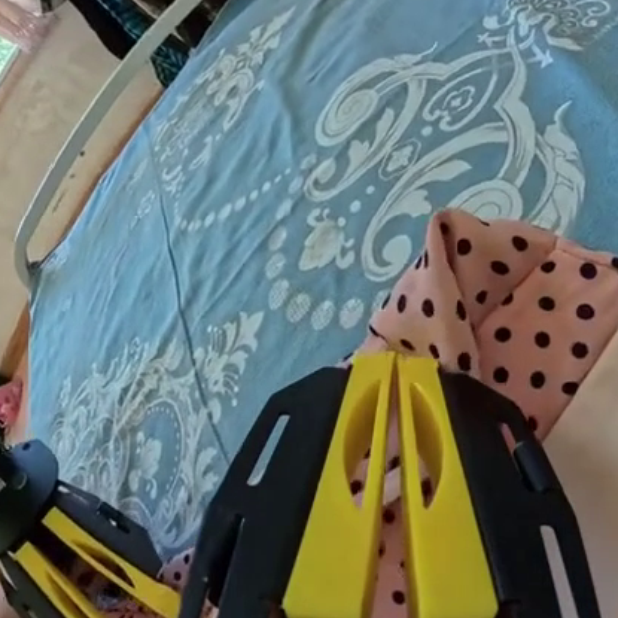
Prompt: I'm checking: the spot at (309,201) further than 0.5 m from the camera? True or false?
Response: False

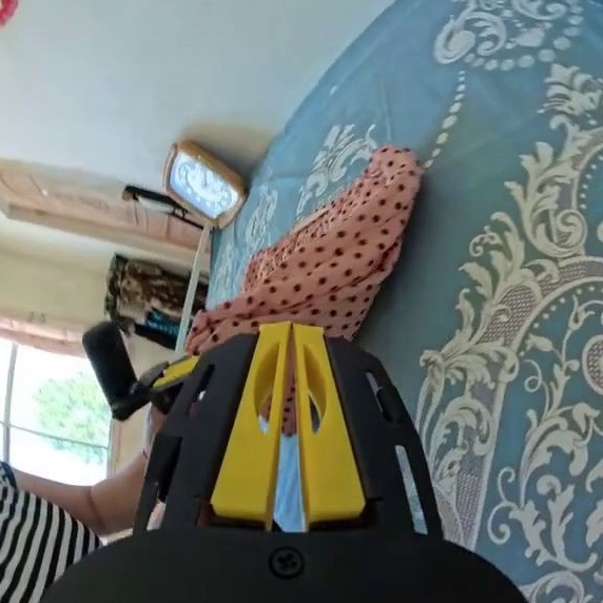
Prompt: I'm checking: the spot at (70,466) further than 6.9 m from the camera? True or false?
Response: False

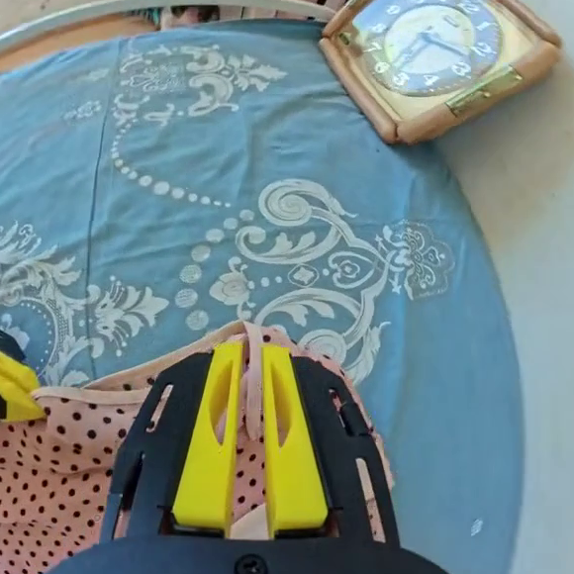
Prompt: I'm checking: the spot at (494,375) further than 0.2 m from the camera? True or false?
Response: True

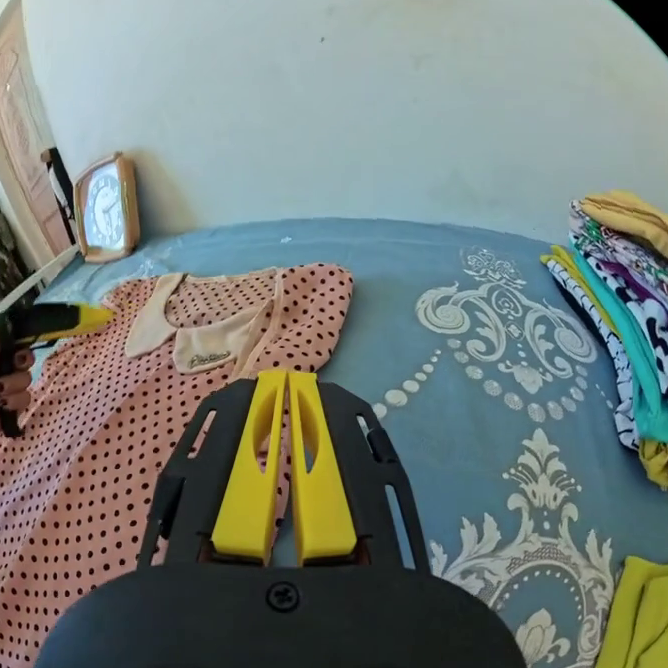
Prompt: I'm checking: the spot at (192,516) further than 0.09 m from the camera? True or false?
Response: False

